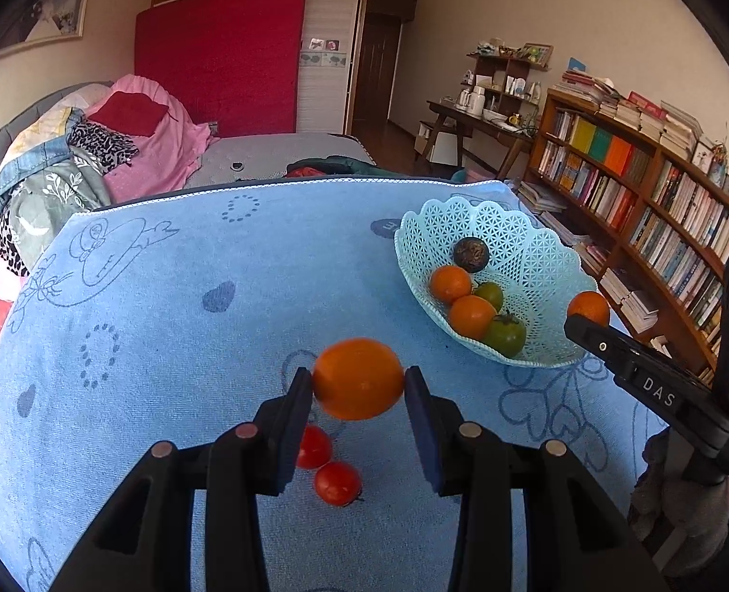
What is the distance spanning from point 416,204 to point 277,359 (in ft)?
1.019

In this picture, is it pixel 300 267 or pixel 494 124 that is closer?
pixel 300 267

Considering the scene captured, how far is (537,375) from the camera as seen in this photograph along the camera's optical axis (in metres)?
0.226

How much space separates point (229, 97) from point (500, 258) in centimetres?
297.0

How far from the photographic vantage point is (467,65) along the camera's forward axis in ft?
7.132

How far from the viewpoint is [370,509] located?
146mm

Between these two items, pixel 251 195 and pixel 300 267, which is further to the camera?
pixel 251 195

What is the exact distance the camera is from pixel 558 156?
1.325m

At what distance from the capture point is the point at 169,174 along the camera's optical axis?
3.551ft

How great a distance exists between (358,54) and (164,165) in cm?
263.2

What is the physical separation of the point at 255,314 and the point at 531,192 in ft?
5.843

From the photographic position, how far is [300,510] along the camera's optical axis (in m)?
0.139

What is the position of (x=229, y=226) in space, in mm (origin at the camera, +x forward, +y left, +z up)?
(319, 162, 84)

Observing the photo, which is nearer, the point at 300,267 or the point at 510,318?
the point at 510,318

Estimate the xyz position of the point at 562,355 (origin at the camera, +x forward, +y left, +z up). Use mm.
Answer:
(200, -165, -48)

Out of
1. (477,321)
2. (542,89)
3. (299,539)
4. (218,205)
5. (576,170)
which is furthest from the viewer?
(542,89)

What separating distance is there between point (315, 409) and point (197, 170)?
5.253 ft

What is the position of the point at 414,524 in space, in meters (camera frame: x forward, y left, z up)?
(0.141, -0.032, -0.142)

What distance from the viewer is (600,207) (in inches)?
43.97

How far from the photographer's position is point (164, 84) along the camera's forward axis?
1778 millimetres

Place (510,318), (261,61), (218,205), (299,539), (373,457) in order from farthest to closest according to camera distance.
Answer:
1. (261,61)
2. (218,205)
3. (510,318)
4. (373,457)
5. (299,539)

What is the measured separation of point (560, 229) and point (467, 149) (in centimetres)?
154.6

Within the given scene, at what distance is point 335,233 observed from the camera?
0.335 m
